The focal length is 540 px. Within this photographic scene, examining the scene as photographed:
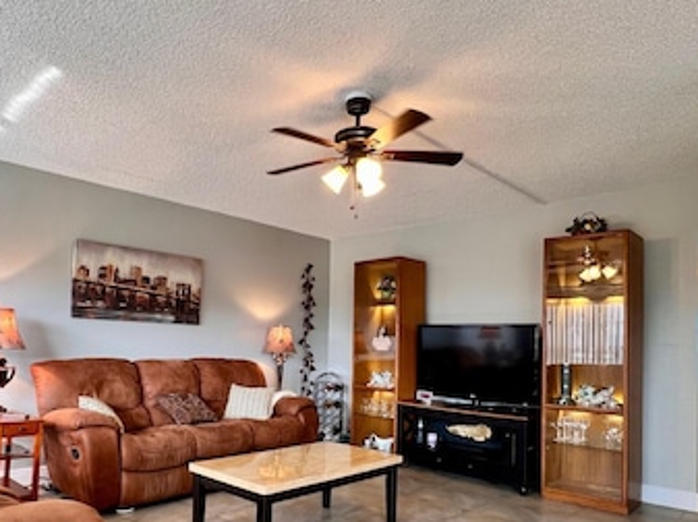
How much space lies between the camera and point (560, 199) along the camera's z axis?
17.2 ft

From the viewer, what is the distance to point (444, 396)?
206 inches

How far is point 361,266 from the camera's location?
595 centimetres

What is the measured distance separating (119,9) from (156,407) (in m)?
3.09

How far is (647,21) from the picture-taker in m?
2.58

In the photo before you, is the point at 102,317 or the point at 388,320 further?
the point at 388,320

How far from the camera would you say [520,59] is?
2794 millimetres

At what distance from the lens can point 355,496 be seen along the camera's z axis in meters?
4.00

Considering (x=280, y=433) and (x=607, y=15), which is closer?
(x=607, y=15)

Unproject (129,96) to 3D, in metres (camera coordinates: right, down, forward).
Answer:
(-1.22, -0.89, 2.92)

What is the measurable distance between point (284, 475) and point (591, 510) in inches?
101

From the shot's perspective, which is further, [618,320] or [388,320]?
[388,320]

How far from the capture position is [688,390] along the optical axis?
4.49 meters

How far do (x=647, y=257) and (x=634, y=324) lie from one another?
0.57m

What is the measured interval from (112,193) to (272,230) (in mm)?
1931

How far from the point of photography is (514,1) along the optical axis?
237 centimetres

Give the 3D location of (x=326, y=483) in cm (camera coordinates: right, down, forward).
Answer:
(-14, 119, 280)

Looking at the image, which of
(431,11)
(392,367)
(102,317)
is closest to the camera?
(431,11)

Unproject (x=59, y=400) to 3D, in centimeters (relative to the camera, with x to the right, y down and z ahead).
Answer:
(-215, 103, 361)

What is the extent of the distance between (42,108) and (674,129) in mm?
3718

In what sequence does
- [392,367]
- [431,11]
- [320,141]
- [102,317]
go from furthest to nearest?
[392,367] → [102,317] → [320,141] → [431,11]

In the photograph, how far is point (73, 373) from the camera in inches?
150

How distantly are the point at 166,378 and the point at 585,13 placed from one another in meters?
3.72
